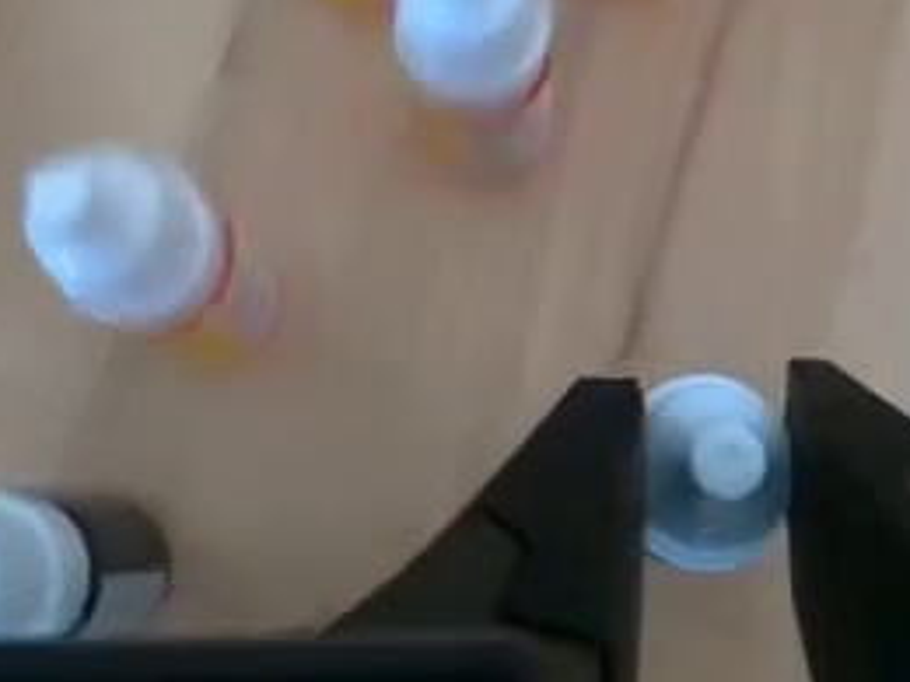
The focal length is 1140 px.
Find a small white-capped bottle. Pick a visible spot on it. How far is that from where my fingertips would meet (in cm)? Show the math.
Where the fingertips would meet: pixel (710, 404), depth ≈ 10.9 cm
Small white-capped bottle: pixel (474, 1), depth ≈ 12.1 cm
Forward = object depth − fingertip depth = 12.1 − 10.9 = 1.2 cm
Right of the fingertips ≈ -2.4 cm
Down from the fingertips ≈ -4.1 cm
Distance = √(forward² + right² + down²) = √(1.2² + (-2.4)² + (-4.1)²) = 4.9 cm
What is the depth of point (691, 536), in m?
0.097
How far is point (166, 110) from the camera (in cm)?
16.1
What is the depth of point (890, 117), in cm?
16.2
